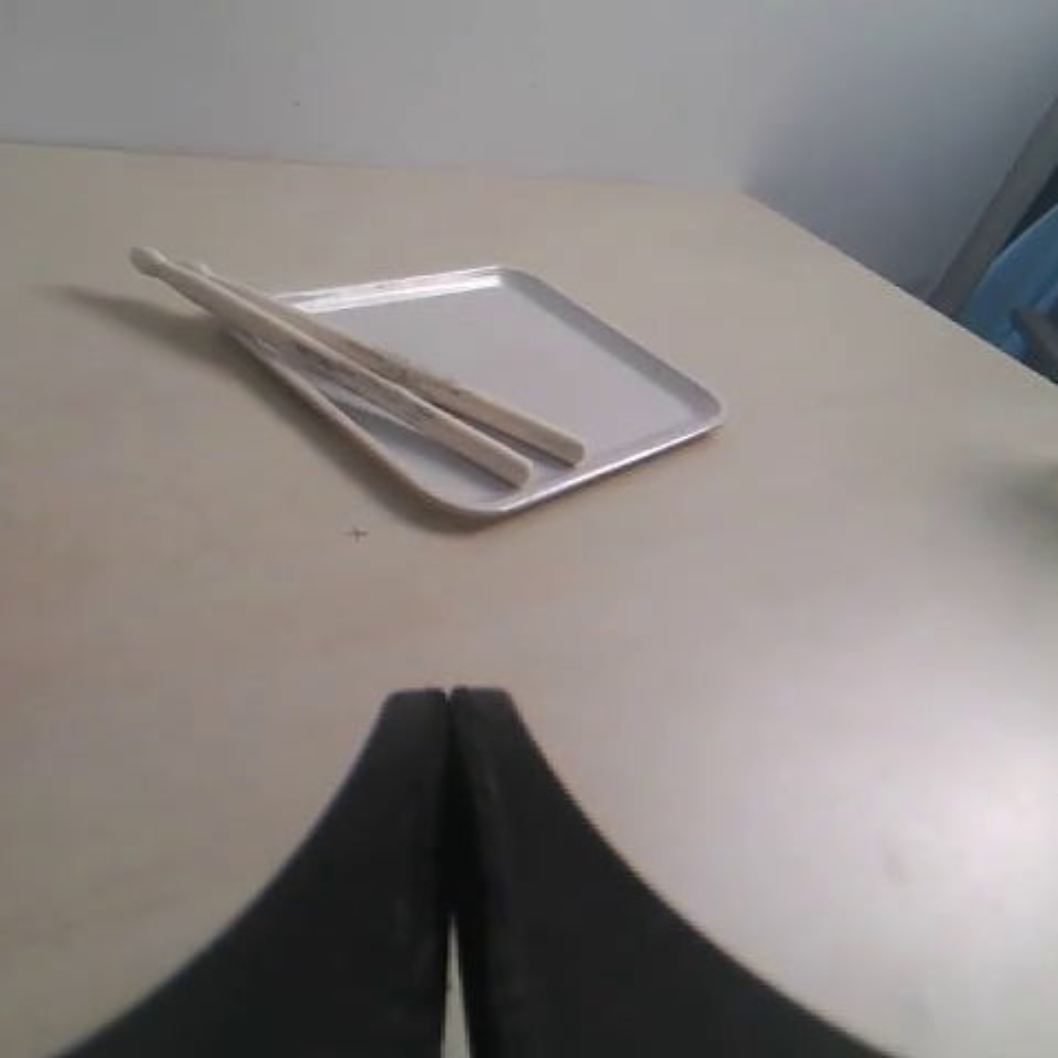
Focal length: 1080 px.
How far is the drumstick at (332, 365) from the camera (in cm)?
53.6
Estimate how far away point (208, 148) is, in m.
0.740
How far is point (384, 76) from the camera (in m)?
0.786
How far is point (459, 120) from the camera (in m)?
0.851
